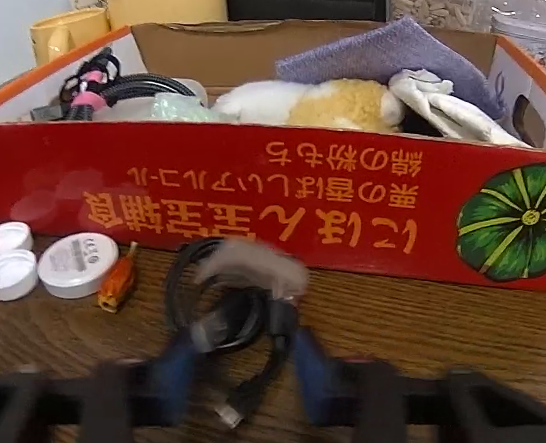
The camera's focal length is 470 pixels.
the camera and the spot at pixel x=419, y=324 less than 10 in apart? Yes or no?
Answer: yes
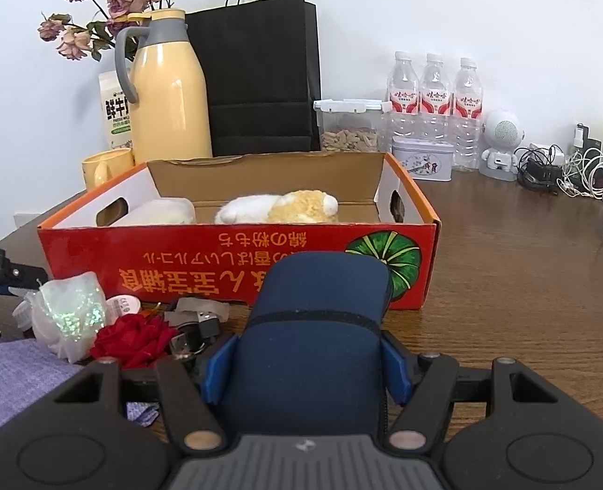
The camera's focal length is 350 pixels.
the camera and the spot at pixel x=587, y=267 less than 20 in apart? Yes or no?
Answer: yes
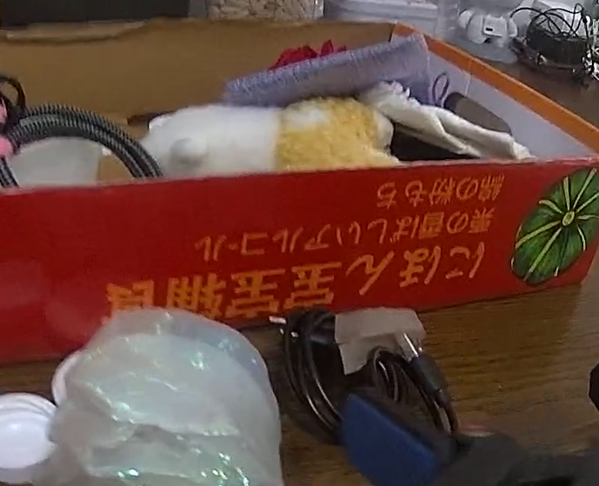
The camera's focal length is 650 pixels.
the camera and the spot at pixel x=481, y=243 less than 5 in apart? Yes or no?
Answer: no
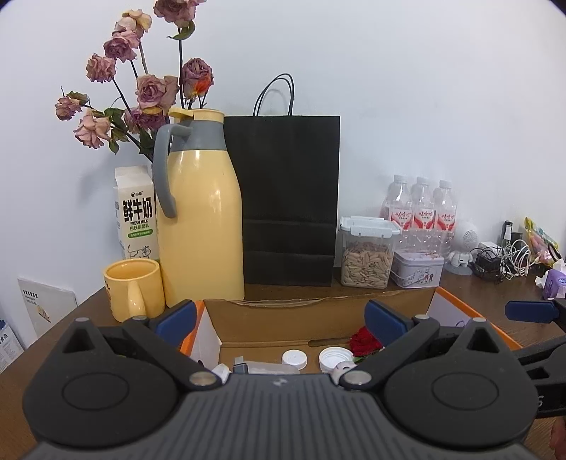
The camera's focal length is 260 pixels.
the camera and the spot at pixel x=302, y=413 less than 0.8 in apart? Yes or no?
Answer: no
